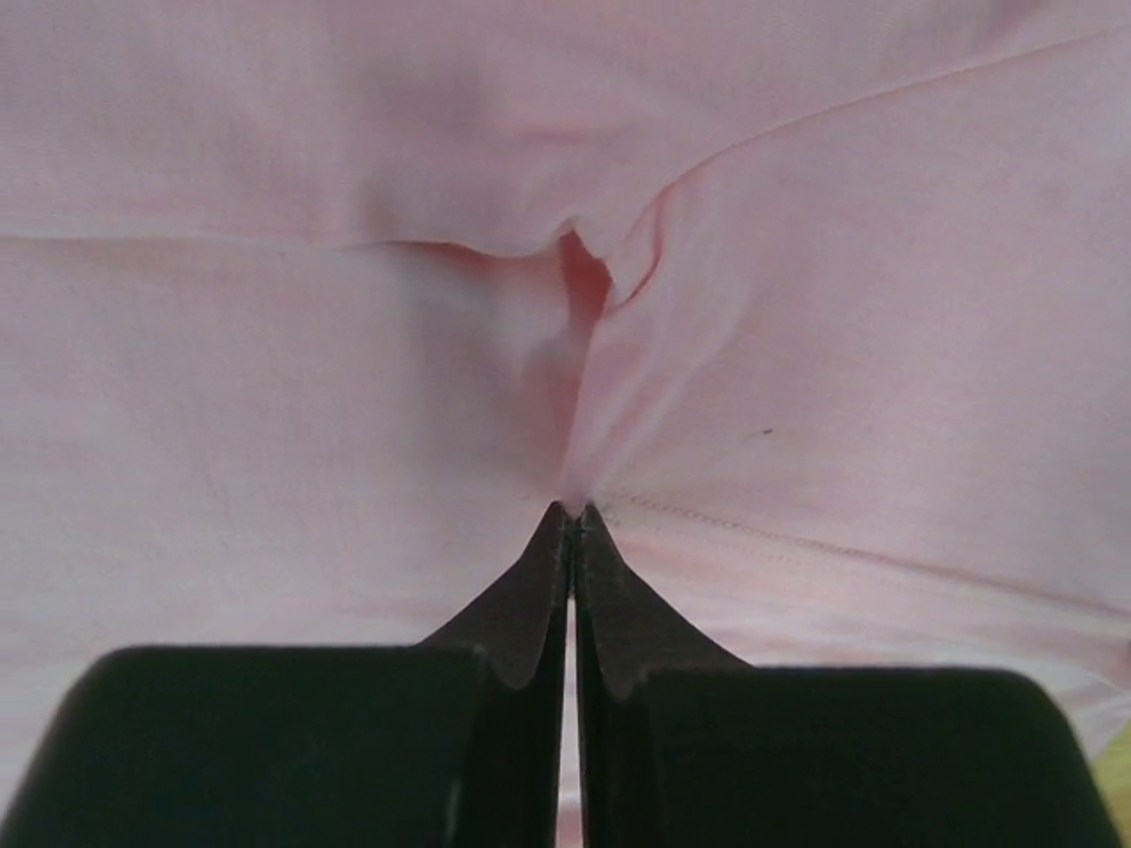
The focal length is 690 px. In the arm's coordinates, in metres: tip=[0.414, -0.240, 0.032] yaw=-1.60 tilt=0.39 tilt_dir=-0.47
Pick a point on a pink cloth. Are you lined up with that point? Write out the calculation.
Pink cloth: pixel (375, 278)
Where the gripper would land: (561, 485)
Offset right in the image ≈ -0.036 m
Offset up in the image ≈ 0.052 m
Image right, in the arm's axes = (cos(yaw), sin(yaw)) = (cos(-1.60), sin(-1.60)) = (-0.029, -1.000)
Image up, in the arm's axes = (-sin(yaw), cos(yaw)) = (1.000, -0.029)
Move = offset right · image right + offset up · image up = -0.036 · (-0.029, -1.000) + 0.052 · (1.000, -0.029) = (0.053, 0.034) m
Goal = tip + move = (0.414, -0.240) + (0.053, 0.034) = (0.467, -0.206) m
Distance to move = √(0.053² + 0.034²) = 0.063 m
Lined up (within 0.02 m)? 0.063 ≥ 0.02, so no
